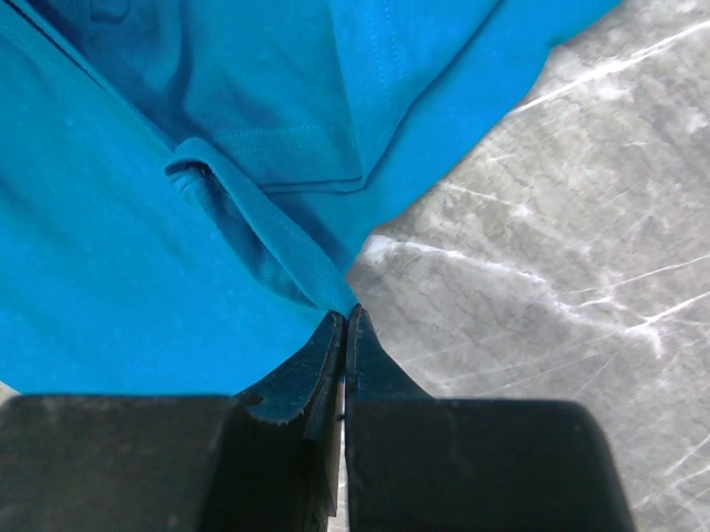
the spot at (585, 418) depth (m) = 0.03
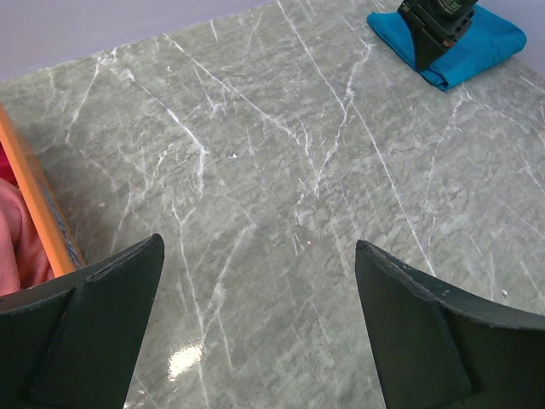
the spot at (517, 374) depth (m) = 0.05
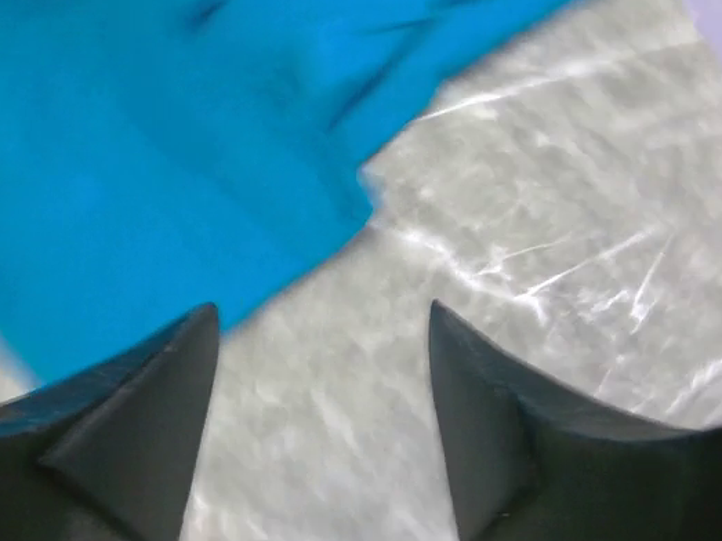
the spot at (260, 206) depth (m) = 0.29
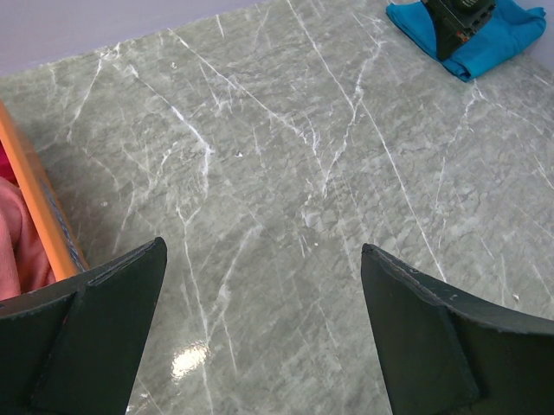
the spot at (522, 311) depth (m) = 0.39
